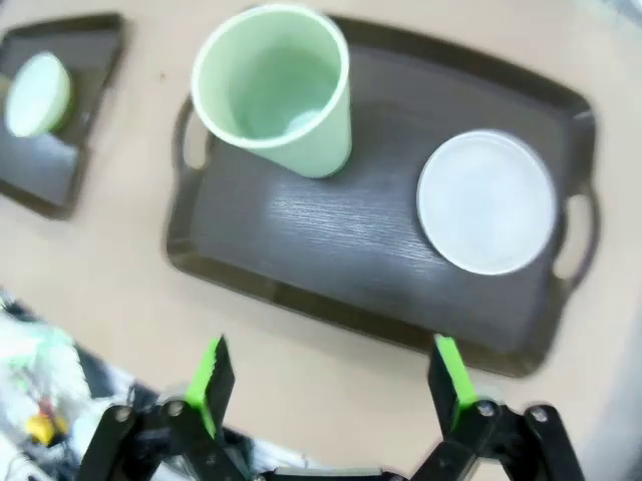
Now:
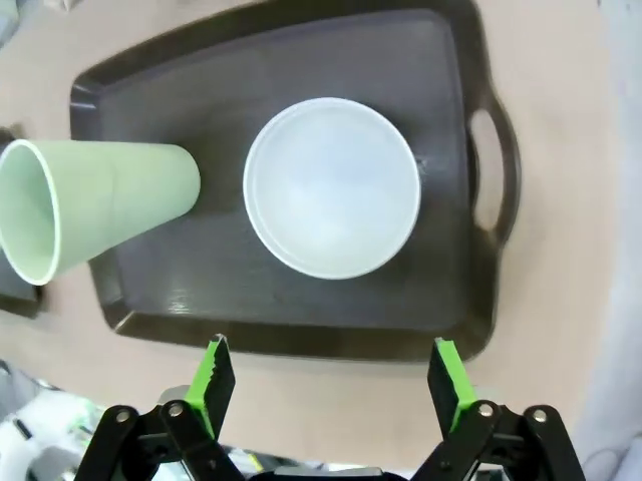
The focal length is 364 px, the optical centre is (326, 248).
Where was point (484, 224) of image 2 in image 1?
[559, 274]
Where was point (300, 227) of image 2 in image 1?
[436, 227]
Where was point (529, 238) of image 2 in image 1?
[579, 299]
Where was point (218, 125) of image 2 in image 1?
[383, 120]
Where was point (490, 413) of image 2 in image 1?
on the gripper
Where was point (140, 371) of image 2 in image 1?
[164, 318]
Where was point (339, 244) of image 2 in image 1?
[460, 252]
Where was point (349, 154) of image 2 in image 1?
[488, 188]
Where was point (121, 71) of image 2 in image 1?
hidden
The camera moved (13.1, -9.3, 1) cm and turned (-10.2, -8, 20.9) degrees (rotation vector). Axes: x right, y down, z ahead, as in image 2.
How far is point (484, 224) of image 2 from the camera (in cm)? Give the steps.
In image 1: (559, 274)
Lens distortion: too large to triangulate
Depth ≈ 24.5 cm
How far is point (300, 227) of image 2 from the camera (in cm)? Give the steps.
In image 1: (436, 227)
Lens distortion: small
With the camera's turn undone = (436, 227) rotated by (10.2, 8, -20.9) degrees = (470, 107)
Parallax in x = 470 − 300 = 170 px
Pixels from centre = 470 − 326 = 144 px
Depth = (focal length × move right − pixels from centre × move ahead) / parallax = (364 × 13.1 − 144 × 1) / 170 = (4768.4 − 144) / 170 = 4624.4 / 170 = 27.2 cm
